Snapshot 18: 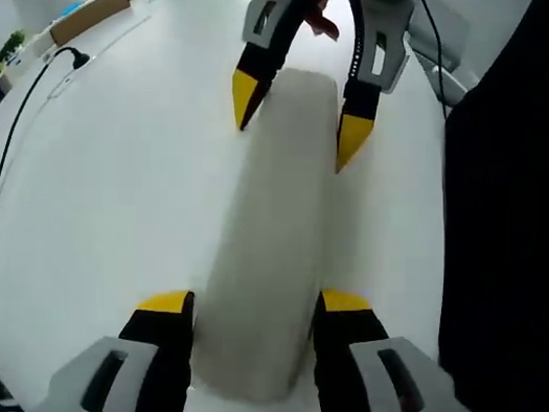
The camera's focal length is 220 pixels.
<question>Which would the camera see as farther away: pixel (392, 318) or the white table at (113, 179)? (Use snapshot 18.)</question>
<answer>the white table at (113, 179)</answer>
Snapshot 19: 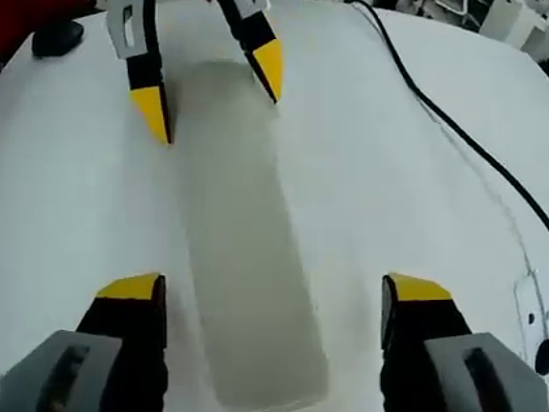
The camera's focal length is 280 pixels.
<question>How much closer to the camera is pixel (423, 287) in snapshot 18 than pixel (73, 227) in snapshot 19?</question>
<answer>2.8 cm</answer>
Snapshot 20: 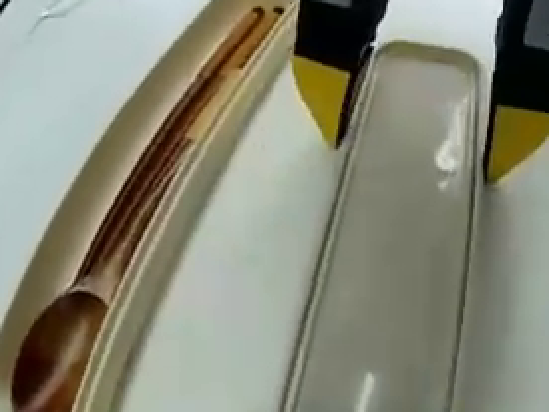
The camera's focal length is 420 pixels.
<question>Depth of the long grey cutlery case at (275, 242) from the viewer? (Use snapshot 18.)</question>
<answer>10.9 cm</answer>
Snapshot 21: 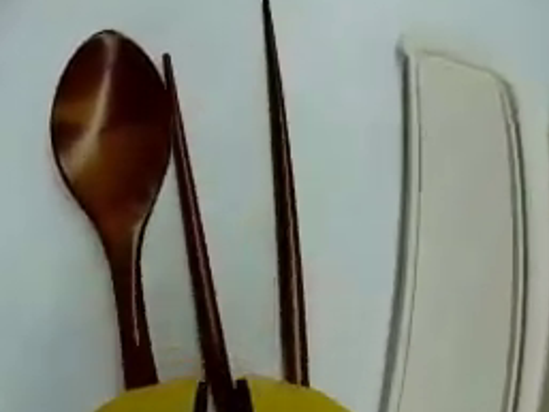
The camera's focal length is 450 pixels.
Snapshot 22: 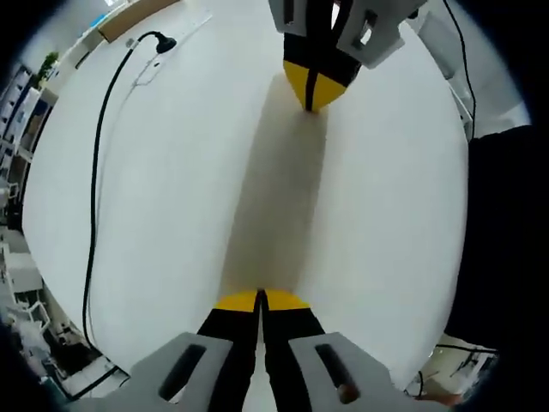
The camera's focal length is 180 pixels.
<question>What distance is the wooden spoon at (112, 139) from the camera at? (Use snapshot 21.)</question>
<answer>12.8 cm</answer>
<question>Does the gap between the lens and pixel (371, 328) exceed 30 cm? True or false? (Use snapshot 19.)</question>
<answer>false</answer>
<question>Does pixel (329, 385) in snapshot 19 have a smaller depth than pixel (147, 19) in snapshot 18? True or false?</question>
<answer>true</answer>
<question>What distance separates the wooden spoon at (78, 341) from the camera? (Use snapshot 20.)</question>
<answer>13.2 cm</answer>
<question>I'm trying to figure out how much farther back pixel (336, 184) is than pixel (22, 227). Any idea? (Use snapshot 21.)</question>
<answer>2.6 cm</answer>
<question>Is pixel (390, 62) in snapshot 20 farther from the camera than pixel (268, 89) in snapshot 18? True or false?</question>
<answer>true</answer>
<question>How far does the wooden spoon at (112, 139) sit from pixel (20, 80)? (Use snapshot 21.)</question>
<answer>5.4 cm</answer>
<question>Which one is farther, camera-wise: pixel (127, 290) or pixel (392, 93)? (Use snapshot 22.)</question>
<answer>pixel (392, 93)</answer>
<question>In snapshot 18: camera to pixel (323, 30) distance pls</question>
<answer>12.0 cm</answer>
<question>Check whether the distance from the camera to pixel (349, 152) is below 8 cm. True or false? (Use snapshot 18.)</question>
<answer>false</answer>
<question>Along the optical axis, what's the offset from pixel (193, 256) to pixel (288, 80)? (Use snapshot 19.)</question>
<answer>7.7 cm</answer>
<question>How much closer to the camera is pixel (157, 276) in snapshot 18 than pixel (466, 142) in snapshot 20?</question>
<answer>3.7 cm</answer>
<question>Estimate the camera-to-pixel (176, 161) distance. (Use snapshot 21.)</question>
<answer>14.3 cm</answer>
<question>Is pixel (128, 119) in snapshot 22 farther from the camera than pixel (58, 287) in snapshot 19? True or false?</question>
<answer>true</answer>
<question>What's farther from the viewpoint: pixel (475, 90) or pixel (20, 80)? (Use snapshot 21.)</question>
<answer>pixel (475, 90)</answer>
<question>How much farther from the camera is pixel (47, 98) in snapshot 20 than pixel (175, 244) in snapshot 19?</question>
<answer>8.0 cm</answer>
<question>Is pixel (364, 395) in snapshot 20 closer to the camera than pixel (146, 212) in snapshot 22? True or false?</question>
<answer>true</answer>
